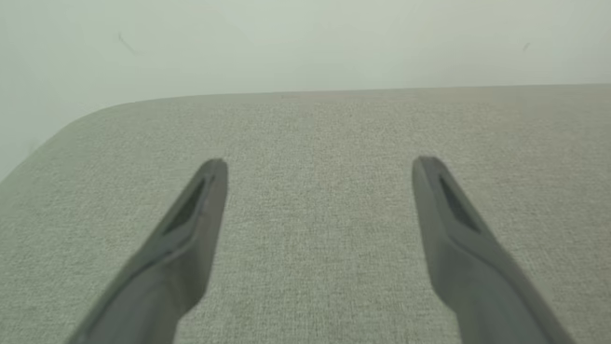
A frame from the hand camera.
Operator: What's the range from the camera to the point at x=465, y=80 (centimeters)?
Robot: 69 centimeters or so.
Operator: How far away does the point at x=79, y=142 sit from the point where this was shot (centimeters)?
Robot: That's 46 centimeters.
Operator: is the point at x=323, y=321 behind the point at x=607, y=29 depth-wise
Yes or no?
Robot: No
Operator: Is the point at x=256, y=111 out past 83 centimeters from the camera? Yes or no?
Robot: No
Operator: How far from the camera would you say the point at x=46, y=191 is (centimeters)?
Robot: That's 38 centimeters.
